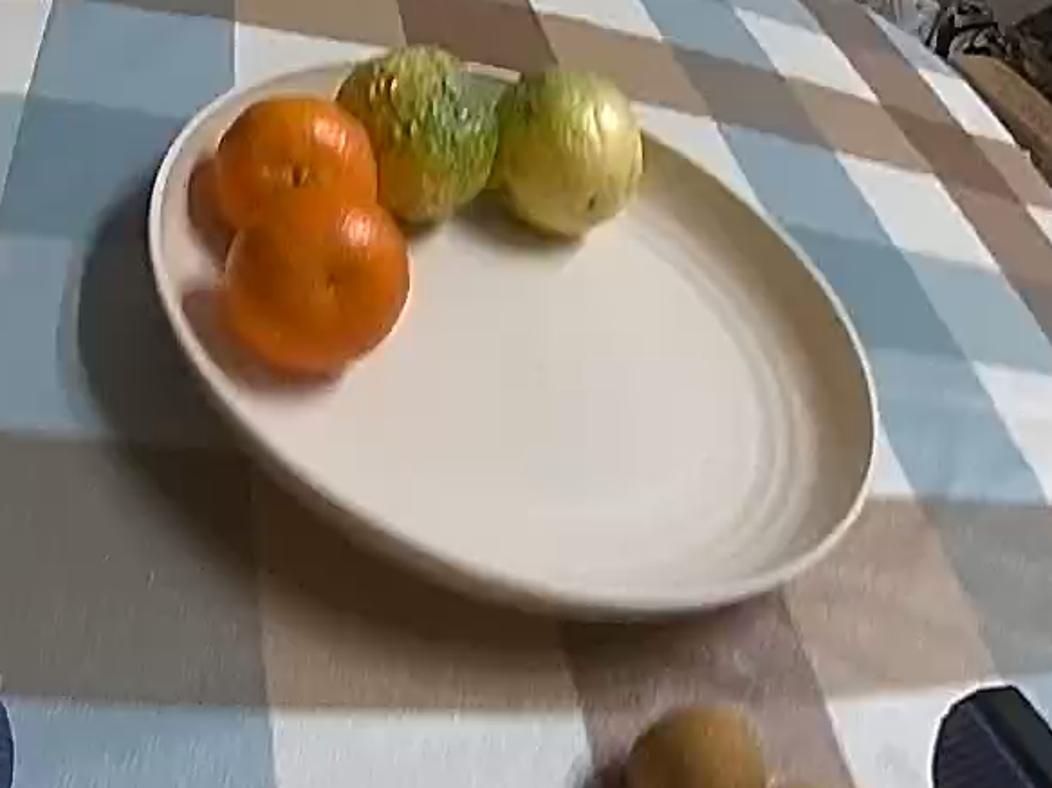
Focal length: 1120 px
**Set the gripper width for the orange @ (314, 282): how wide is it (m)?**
about 0.048 m

